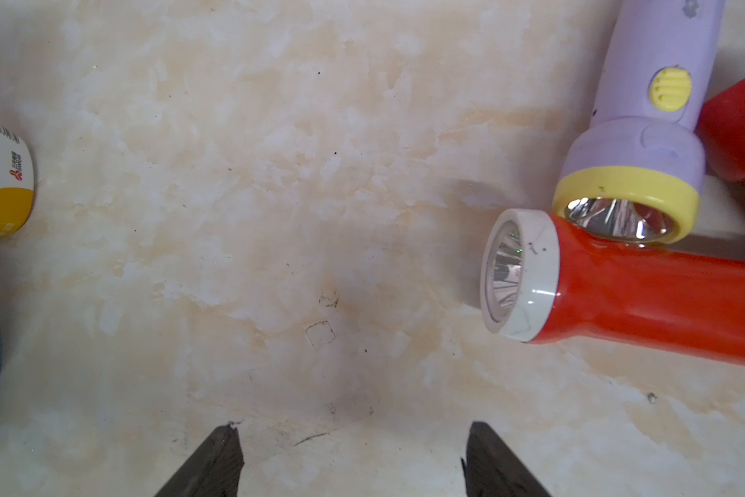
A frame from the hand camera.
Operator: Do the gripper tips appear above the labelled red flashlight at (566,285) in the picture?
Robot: No.
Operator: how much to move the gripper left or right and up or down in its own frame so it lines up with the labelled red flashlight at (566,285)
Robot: You'd move 72 millimetres right and 27 millimetres up.
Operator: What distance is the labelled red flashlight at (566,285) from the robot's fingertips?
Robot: Distance is 85 millimetres.
